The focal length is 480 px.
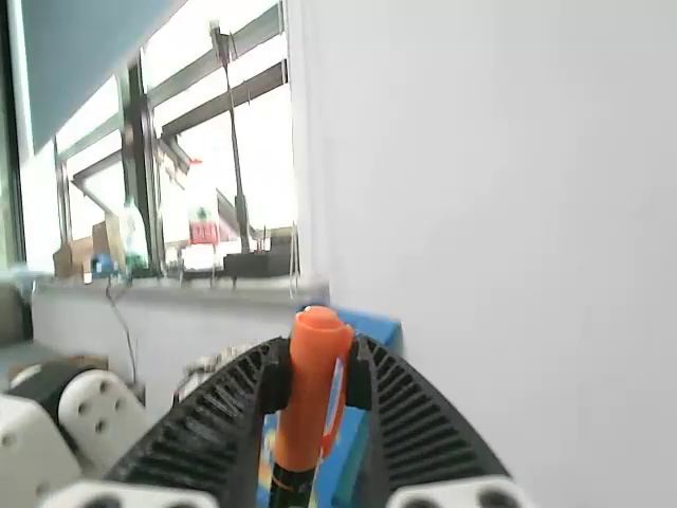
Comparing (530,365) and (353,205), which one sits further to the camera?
(353,205)

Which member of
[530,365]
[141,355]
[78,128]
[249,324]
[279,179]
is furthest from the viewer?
[78,128]

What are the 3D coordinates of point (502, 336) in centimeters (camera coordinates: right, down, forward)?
(17.2, 9.1, 53.4)

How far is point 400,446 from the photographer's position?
3.42 inches

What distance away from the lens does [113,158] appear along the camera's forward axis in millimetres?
1693

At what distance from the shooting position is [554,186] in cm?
49.1

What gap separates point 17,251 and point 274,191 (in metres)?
1.657

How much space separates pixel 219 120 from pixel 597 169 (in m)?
1.007

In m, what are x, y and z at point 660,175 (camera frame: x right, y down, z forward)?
(0.278, -0.071, 0.426)

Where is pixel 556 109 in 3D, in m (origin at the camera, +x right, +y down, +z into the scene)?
(0.212, -0.148, 0.487)

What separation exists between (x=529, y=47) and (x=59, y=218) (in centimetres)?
205.6

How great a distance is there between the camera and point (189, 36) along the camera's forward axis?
1.274 metres

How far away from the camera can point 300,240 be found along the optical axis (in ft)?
2.507

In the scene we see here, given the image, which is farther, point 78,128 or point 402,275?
point 78,128

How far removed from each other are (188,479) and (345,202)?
0.630m

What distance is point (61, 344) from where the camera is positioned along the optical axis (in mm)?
1651

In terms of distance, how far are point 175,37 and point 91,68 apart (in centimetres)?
35.1

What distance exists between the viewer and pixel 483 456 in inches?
3.23

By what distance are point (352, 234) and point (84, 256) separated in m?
1.184

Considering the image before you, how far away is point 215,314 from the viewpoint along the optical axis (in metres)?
0.938

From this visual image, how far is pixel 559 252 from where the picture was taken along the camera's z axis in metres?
0.490

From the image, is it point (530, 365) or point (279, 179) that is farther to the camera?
point (279, 179)

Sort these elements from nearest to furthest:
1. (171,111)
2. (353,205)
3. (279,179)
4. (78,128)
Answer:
1. (353,205)
2. (279,179)
3. (171,111)
4. (78,128)
